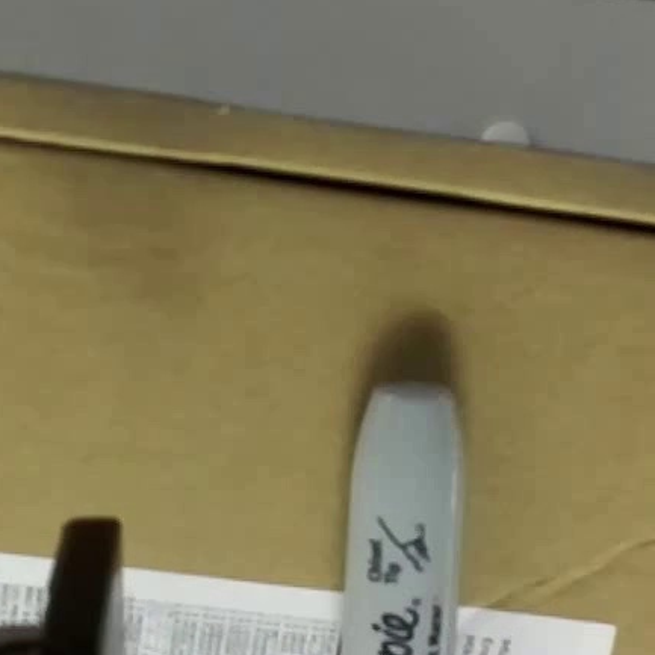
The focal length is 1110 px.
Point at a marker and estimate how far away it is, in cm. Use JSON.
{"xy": [407, 469], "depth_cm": 18.7}
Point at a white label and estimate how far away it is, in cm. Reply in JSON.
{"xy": [232, 640], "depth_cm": 20.4}
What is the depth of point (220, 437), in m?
0.195
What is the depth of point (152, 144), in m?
0.184
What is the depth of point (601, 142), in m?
0.274
